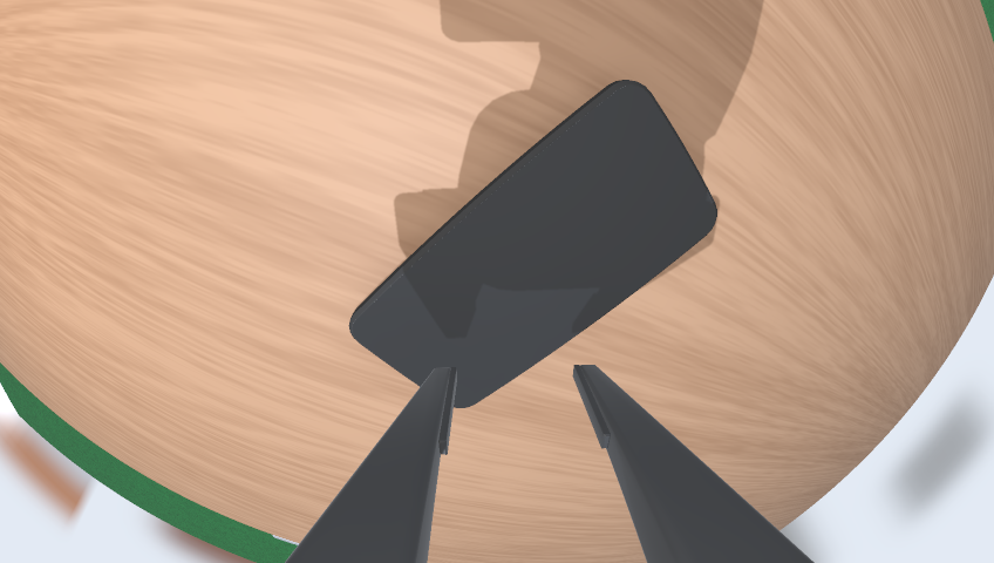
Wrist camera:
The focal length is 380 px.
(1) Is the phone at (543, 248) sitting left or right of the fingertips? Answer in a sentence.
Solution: To reach the phone at (543, 248), the hand has to go right.
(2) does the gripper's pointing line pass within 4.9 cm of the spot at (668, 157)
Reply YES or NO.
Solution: NO
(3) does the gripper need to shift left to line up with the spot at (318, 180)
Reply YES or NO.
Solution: YES
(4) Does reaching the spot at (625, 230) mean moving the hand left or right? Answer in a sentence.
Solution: In the photo, the spot at (625, 230) is found to the right of the gripper.
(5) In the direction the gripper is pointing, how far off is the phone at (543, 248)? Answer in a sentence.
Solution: In the pointing direction, the distance still to close between the jaws and the phone at (543, 248) is 1.4 cm.
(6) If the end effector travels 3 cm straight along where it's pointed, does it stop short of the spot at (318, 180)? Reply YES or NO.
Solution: NO
